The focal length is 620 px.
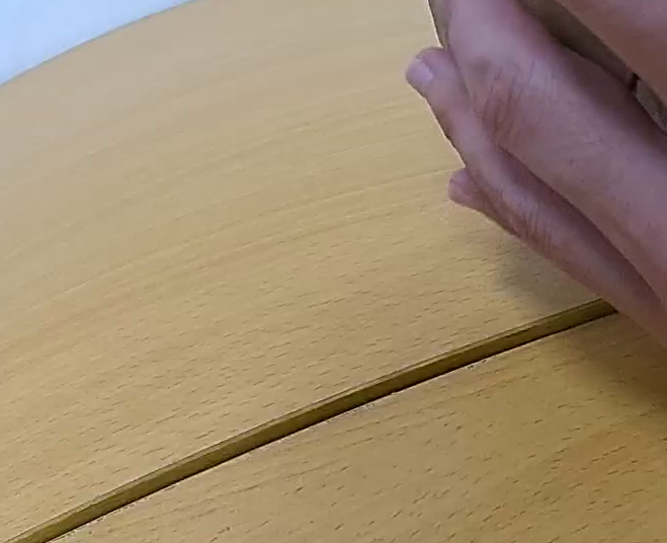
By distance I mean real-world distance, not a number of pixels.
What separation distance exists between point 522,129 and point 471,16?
0.03m

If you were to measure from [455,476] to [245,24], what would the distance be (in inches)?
19.65

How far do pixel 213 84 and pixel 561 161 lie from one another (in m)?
0.33

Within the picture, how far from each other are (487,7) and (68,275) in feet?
0.64

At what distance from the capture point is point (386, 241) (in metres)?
0.20

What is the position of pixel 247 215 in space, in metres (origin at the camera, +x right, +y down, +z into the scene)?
(-0.033, -0.022, 0.235)

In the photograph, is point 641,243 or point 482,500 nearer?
point 641,243

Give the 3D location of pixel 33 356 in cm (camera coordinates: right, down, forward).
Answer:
(-11.0, 2.2, 20.6)

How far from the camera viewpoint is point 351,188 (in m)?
0.23

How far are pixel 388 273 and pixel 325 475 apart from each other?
2.75 inches

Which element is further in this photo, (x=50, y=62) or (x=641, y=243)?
(x=50, y=62)

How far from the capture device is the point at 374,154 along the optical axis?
0.25 meters

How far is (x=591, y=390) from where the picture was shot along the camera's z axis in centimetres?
14.2

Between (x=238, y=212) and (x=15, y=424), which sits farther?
(x=238, y=212)

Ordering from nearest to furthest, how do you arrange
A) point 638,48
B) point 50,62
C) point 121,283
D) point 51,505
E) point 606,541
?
1. point 638,48
2. point 606,541
3. point 51,505
4. point 121,283
5. point 50,62

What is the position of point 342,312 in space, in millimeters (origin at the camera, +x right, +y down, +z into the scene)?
(3, 12, 179)

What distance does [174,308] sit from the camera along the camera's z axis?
0.659ft

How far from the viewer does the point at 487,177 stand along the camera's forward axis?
0.415 ft

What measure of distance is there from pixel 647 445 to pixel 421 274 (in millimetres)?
84

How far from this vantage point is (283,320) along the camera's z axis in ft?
0.60

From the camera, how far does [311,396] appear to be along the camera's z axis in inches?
6.17

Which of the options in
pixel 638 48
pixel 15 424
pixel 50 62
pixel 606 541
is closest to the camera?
pixel 638 48

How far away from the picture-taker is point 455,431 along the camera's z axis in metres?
0.14
